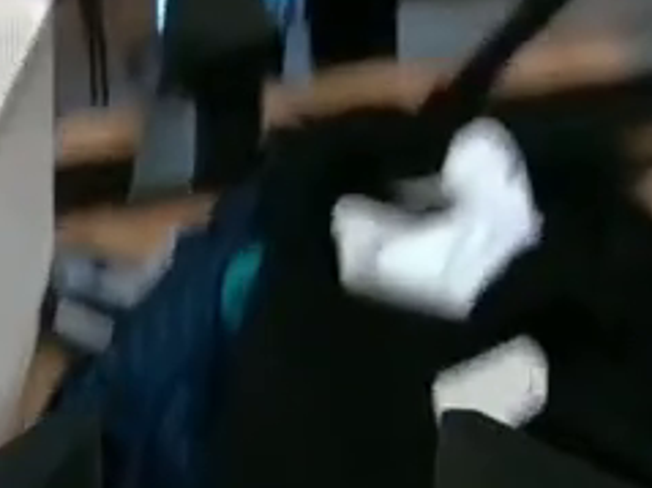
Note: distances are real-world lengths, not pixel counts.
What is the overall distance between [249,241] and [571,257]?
187 millimetres

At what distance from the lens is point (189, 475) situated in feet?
1.399

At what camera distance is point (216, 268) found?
54.6cm

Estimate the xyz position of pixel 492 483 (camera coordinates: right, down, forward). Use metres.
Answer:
(0.016, 0.023, 0.089)

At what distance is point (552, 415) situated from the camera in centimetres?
42.8

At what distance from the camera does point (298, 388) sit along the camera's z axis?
468 millimetres

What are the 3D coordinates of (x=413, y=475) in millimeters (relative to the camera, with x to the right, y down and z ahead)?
(40, 111, 429)

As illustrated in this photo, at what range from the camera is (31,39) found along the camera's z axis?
1.666 feet

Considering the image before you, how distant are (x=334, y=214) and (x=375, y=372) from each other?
14.1cm

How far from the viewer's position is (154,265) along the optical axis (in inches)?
26.42

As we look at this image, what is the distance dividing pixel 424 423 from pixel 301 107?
0.493m

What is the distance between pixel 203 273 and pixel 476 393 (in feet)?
0.604

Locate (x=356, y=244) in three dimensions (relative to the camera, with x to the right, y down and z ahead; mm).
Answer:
(15, 1, 550)

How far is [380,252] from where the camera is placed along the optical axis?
0.535m

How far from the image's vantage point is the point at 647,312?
1.720ft

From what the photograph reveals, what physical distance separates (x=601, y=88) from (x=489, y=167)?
0.916 feet

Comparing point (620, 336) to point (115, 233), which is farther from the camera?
point (115, 233)

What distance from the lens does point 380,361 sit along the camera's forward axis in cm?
47.8

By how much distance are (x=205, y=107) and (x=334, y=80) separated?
0.866 ft
